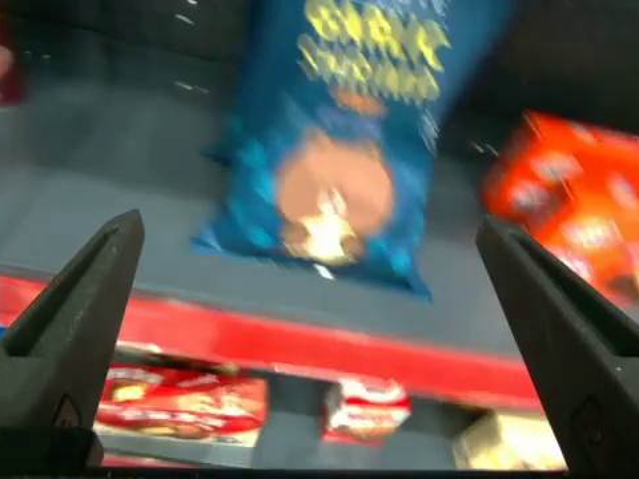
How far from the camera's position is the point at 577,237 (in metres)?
0.390

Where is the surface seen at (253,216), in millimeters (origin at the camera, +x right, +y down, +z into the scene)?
(-51, -18, 330)

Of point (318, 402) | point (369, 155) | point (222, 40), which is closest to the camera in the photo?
point (369, 155)

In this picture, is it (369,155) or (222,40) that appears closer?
(369,155)

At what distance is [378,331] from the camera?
358 mm

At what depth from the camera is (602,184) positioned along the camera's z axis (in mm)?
385

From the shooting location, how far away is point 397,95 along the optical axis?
305 millimetres

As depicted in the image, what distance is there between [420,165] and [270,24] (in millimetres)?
144

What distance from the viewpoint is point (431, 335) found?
14.49 inches

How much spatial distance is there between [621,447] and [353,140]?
26.1 centimetres

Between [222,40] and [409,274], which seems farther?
[222,40]

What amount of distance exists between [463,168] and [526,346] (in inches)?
18.80

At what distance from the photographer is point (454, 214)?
485 millimetres

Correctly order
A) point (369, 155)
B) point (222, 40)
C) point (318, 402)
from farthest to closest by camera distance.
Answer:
point (318, 402), point (222, 40), point (369, 155)

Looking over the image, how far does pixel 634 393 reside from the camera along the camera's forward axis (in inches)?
2.91

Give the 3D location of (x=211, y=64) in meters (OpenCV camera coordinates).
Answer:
(-0.124, -0.200, 0.487)

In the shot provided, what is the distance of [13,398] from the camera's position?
0.063 metres

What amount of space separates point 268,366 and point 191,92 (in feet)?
1.122

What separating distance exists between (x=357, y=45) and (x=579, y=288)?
0.781 feet

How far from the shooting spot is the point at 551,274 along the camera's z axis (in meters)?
0.104

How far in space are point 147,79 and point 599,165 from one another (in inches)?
19.42

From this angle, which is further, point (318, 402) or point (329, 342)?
point (318, 402)

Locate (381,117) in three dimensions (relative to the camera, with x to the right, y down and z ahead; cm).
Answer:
(4.3, -8.6, 31.1)
